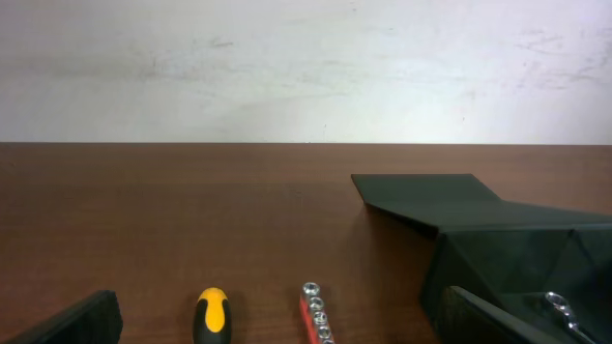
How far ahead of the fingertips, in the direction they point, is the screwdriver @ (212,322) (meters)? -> Roughly 0.110 m.
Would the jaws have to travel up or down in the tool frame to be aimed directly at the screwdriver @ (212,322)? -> It's down in the gripper's frame.
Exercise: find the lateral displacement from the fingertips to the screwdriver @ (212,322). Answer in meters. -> Looks like 0.051 m to the left.
